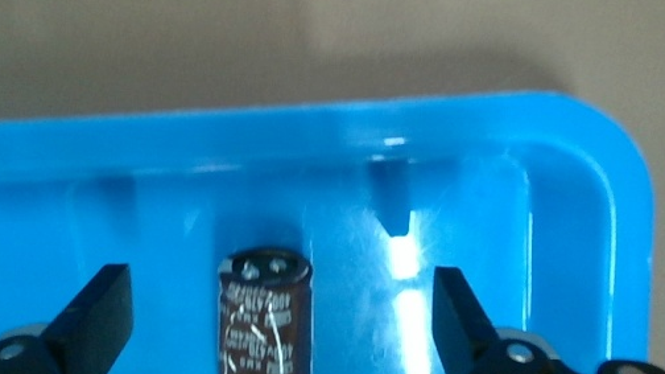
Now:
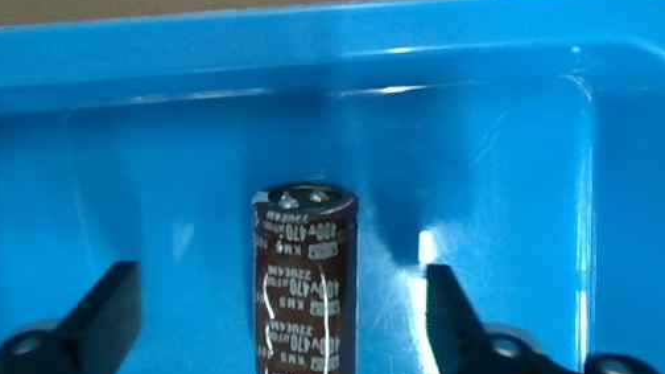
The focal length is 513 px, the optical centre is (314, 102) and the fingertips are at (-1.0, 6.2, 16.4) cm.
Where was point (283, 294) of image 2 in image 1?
[243, 355]
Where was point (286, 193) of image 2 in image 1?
[249, 261]
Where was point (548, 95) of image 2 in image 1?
[487, 175]
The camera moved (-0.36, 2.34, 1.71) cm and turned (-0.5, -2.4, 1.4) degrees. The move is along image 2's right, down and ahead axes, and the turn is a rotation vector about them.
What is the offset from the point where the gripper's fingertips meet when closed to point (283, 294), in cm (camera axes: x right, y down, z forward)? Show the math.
In image 1: (243, 355)
Lens distortion: small
Corrected for the turn = (243, 355) rotated by (0.5, 2.4, -1.4) degrees = (271, 350)
Disparity in y = 350 - 294 = 56 px
Pixels from centre = 350 - 102 = 248 px
Depth = (focal length × move down - pixels from centre × move ahead) / disparity = (513 × 2.34 - 248 × 1.71) / 56 = (1200.42 - 424.08) / 56 = 776.34 / 56 = 13.9 cm
Right of the camera = (x - centre x) × depth / focal length = (283 - 314) × 13.9 / 513 = -0.8 cm
Down from the camera = (y - centre y) × depth / focal length = (294 - 102) × 13.9 / 513 = 5.2 cm
From the fingertips = (right, down, depth) - fingertips = (-0.8, 5.2, 13.9) - (-1.0, 6.2, 16.4) = (0.2, -1.0, -2.5) cm
Would the fingertips close on that exact spot? maybe
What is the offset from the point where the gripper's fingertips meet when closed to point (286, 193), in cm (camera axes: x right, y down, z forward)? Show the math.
In image 1: (249, 261)
Lens distortion: small
Corrected for the turn = (249, 261) rotated by (0.5, 2.4, -1.4) degrees = (275, 257)
Disparity in y = 257 - 193 = 64 px
Pixels from centre = 257 - 102 = 155 px
Depth = (focal length × move down - pixels from centre × move ahead) / disparity = (513 × 2.34 - 155 × 1.71) / 64 = (1200.42 - 265.05) / 64 = 935.37 / 64 = 14.6 cm
Right of the camera = (x - centre x) × depth / focal length = (286 - 314) × 14.6 / 513 = -0.8 cm
Down from the camera = (y - centre y) × depth / focal length = (193 - 102) × 14.6 / 513 = 2.6 cm
From the fingertips = (right, down, depth) - fingertips = (-0.8, 2.6, 14.6) - (-1.0, 6.2, 16.4) = (0.2, -3.6, -1.8) cm
Would the fingertips close on that exact spot? no
